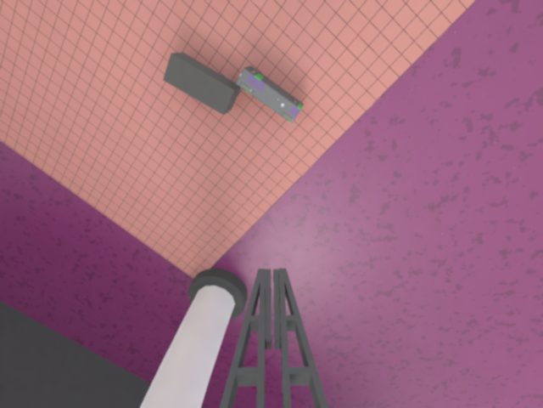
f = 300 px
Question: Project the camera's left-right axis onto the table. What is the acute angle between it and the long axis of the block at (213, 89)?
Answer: Approx. 28°

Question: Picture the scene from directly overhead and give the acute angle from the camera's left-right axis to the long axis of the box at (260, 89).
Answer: Approx. 33°

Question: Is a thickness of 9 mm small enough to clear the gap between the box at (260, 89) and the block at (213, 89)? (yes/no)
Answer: No

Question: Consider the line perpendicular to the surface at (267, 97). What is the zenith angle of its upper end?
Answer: Approx. 0°

